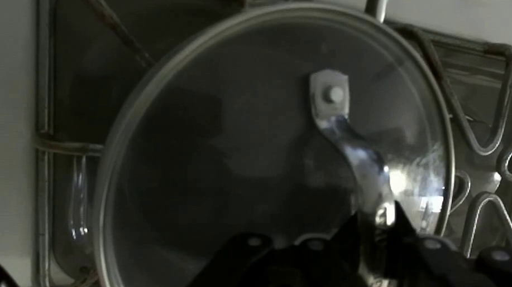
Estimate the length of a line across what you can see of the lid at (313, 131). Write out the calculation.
Physical size ~ 15.0 cm
Edges: (96, 208), (437, 88)
Size in pixels = sqrt((437 - 96)**2 + (208 - 88)**2) = 361 px
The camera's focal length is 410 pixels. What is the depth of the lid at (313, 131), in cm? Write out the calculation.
Distance from the camera = focal length * physical size / size in pixels = 410 * 15.0 / 361 = 17.0 cm
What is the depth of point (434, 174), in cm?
19.6
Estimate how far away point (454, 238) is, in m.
0.38
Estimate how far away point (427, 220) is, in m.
0.20
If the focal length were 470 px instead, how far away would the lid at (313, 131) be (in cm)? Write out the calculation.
Distance from the camera = focal length * physical size / size in pixels = 470 * 15.0 / 361 = 19.5 cm
